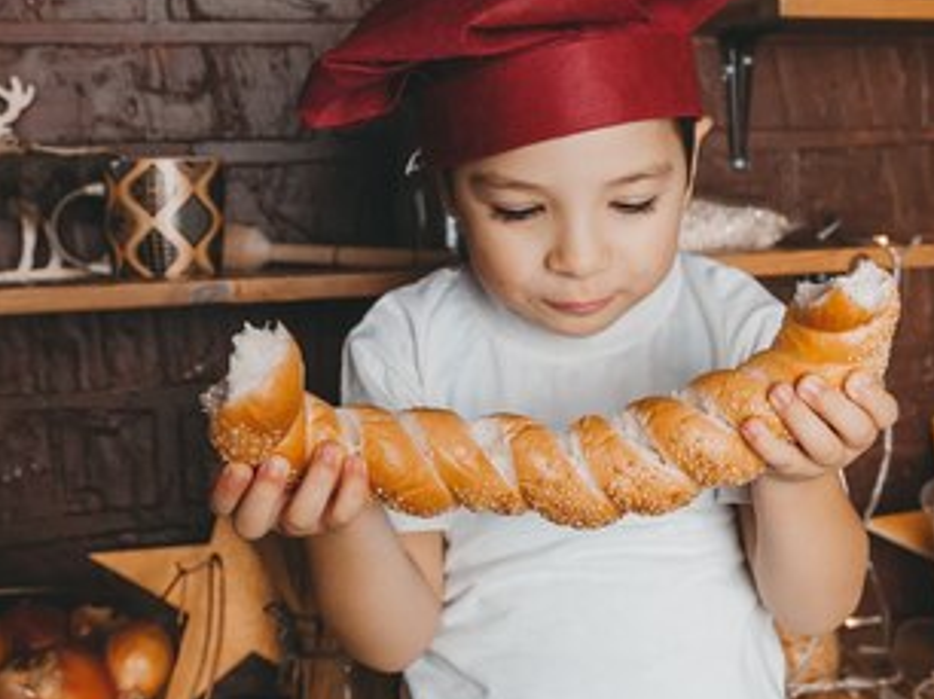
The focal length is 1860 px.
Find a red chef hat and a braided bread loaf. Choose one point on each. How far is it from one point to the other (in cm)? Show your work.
Red chef hat: pixel (538, 32), depth ~ 112.6 cm
Braided bread loaf: pixel (544, 456), depth ~ 110.0 cm
Gap in the image plane ~ 25.4 cm
Depth gap = 112.6 - 110.0 = 2.6 cm
Total distance = sqrt(gap in the image plane**2 + depth gap**2) = sqrt(25.4**2 + 2.6**2) = 25.5 cm
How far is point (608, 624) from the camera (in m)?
1.209
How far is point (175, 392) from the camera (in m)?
1.492
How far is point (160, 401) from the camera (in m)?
1.489
